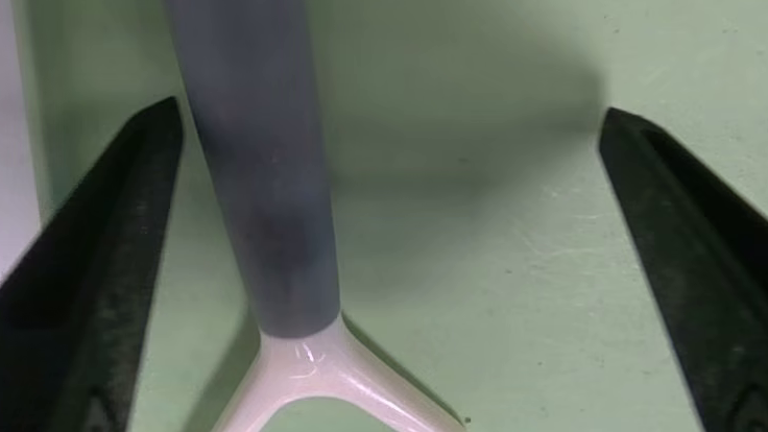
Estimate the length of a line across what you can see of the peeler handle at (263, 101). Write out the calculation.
Actual span ≈ 2.2 cm
Opposite edges: (194, 118), (315, 89)
Span in the image = sqrt((315 - 194)^2 + (118 - 89)^2) = 124 px
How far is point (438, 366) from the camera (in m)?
0.15
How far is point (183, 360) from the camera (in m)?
0.15
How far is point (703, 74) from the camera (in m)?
0.13
